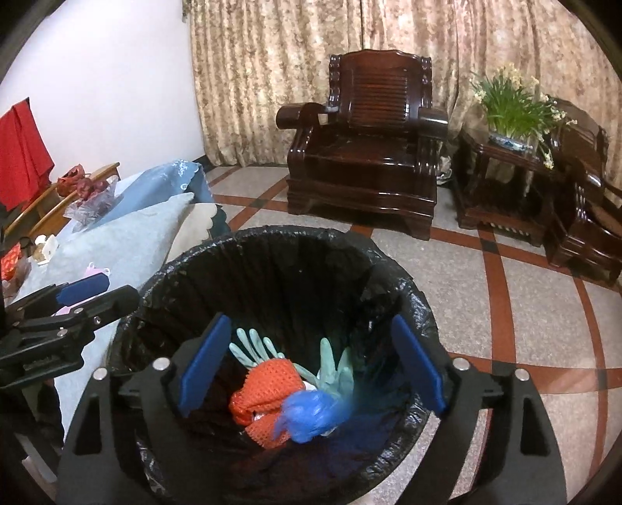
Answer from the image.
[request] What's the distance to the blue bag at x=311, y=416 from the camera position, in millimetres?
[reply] around 256 millimetres
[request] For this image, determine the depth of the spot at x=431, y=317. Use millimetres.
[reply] around 186 millimetres
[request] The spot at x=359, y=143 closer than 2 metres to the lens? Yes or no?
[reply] yes
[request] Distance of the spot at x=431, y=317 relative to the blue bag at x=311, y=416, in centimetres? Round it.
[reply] around 20 centimetres
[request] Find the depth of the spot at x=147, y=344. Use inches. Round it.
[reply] around 9 inches
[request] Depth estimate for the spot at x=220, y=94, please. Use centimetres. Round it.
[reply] around 180 centimetres
